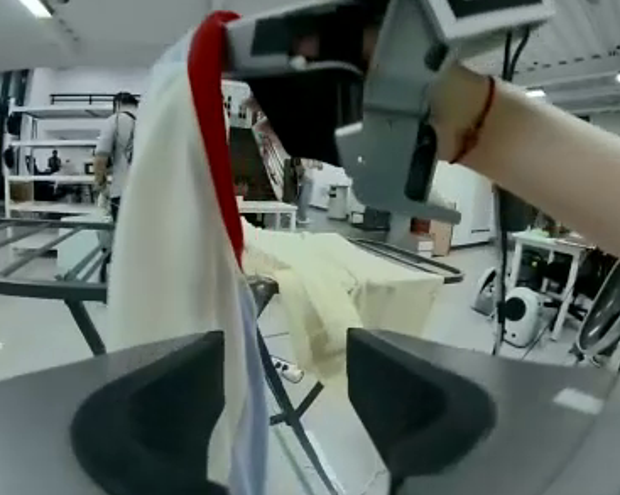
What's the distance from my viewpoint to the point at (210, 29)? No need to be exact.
104 millimetres
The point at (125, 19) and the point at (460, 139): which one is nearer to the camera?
the point at (460, 139)
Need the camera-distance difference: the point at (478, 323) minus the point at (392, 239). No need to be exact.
-1998 millimetres
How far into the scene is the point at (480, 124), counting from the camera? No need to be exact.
127 millimetres
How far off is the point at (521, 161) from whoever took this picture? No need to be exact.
130 millimetres
